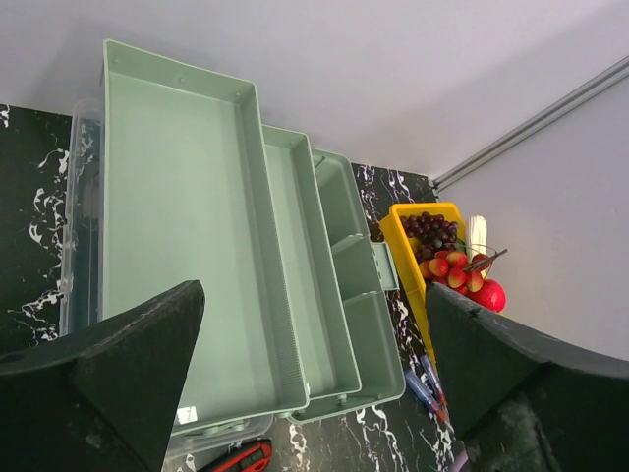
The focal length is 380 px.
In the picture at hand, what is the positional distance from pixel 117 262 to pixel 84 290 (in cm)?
20.0

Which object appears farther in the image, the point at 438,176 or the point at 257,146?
the point at 438,176

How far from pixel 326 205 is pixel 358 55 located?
266 millimetres

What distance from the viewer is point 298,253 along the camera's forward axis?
547mm

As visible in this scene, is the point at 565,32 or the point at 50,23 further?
the point at 565,32

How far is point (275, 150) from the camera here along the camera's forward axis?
59.7 centimetres

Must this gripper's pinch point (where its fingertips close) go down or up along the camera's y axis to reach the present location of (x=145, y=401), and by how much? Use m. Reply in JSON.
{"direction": "down", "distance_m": 0.024}

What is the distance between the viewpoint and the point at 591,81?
79.8 centimetres

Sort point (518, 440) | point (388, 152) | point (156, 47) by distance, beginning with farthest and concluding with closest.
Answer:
point (388, 152)
point (156, 47)
point (518, 440)

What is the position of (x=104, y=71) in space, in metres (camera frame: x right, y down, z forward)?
(-0.203, -0.162, 0.364)

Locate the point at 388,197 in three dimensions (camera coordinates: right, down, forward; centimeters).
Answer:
(17.7, -10.3, 93.3)

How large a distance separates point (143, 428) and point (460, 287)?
2.466 feet

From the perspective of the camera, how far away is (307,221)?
569 millimetres

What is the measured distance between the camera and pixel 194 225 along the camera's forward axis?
39.6 centimetres

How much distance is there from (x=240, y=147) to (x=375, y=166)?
0.54 m

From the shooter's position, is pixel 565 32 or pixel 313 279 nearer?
pixel 313 279

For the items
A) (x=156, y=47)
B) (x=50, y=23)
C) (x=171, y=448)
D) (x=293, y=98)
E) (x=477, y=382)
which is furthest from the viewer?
(x=293, y=98)

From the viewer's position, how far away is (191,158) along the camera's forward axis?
16.74 inches

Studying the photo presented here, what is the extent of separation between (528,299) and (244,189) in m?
0.79

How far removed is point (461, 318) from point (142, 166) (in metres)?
0.37

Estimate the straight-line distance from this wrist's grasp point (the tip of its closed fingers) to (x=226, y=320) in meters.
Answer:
0.25

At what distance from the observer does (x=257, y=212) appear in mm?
438

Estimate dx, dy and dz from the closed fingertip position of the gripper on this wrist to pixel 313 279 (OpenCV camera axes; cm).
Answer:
(-0.2, 3.7, 38.9)

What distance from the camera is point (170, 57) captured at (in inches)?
20.05

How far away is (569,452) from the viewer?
0.07m

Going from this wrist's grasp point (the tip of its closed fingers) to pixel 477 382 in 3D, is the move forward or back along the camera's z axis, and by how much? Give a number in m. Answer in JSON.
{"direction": "back", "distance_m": 0.049}

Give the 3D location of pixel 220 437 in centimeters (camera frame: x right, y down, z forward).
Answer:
(-10.4, 21.6, 41.5)
